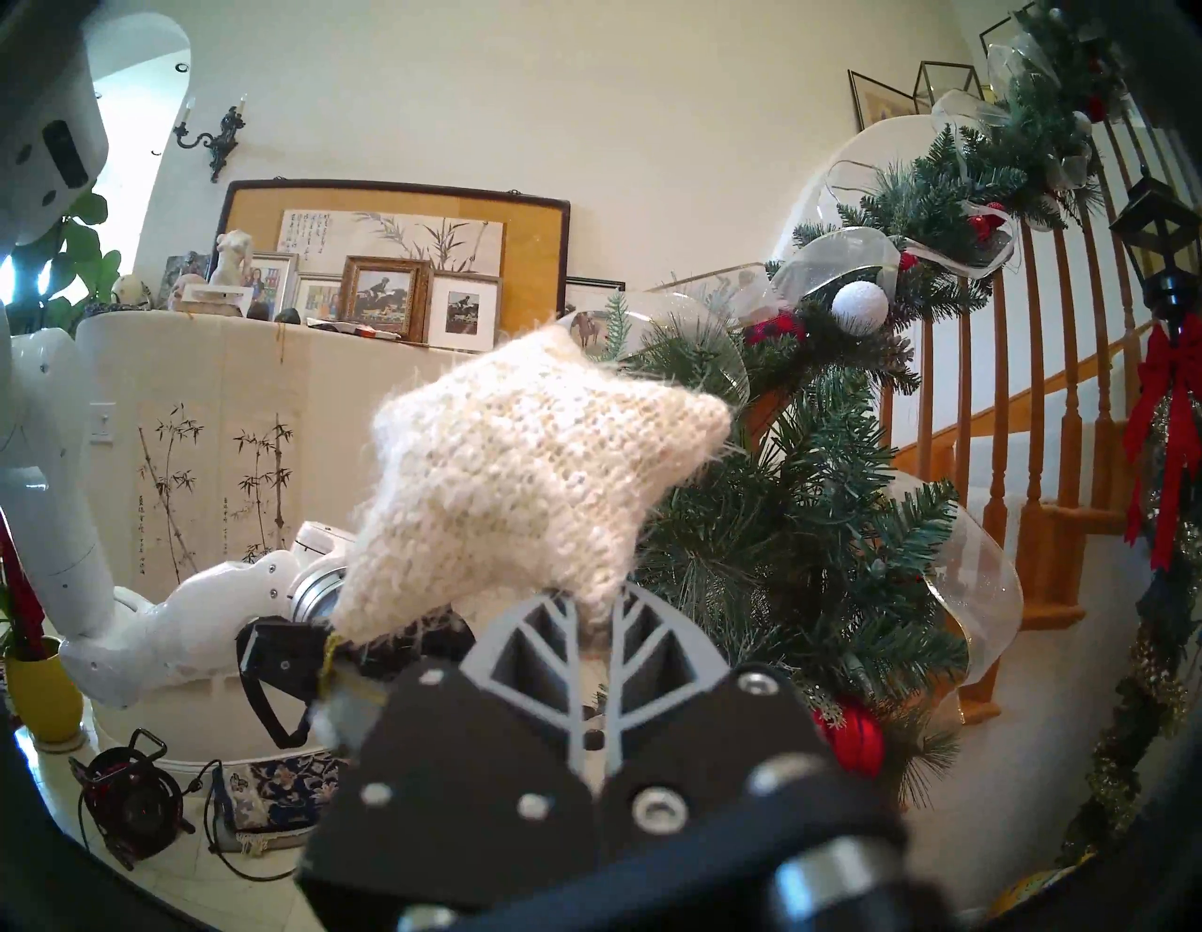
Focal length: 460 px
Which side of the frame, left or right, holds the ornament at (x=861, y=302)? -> right
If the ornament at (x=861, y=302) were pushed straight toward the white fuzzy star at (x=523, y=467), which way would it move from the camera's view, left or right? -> left
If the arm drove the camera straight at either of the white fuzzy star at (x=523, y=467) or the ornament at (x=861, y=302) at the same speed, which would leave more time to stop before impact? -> the ornament
